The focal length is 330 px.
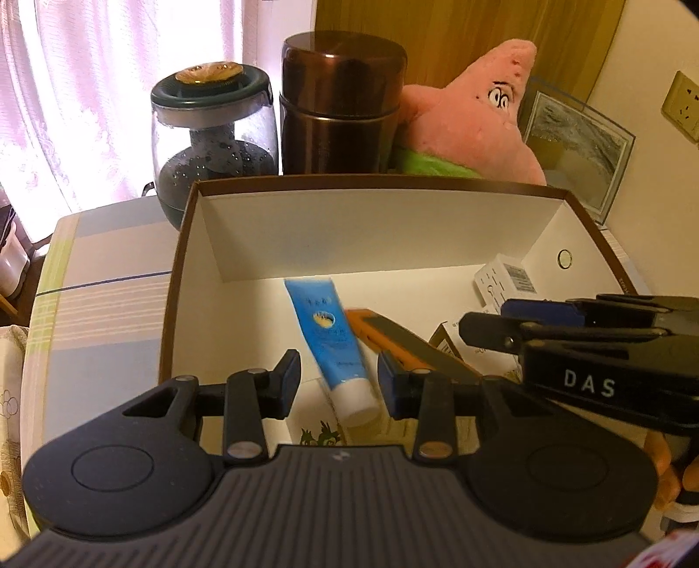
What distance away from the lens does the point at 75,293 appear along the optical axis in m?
0.26

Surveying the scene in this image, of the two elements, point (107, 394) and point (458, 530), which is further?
point (107, 394)

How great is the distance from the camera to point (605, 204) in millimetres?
404

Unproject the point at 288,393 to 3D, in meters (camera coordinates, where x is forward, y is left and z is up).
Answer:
(0.113, 0.019, -0.042)

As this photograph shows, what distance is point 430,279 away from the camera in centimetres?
32.2

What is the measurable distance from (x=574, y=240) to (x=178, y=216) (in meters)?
0.39

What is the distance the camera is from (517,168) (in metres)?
0.30

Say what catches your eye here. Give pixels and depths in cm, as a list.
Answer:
- white brown-rimmed cardboard box [350, 227]: 26.2 cm

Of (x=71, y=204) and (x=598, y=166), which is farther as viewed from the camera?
(x=71, y=204)

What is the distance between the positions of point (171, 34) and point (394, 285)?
1.13 meters

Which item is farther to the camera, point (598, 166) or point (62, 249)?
point (598, 166)

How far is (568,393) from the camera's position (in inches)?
3.35

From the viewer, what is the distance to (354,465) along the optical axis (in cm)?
5.7

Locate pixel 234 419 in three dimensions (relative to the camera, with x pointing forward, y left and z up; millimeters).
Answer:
(73, 27, -35)

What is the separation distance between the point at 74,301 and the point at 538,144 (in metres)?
0.63

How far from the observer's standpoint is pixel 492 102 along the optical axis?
0.977ft

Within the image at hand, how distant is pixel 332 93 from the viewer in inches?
8.90

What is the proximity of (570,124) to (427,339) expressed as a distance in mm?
398
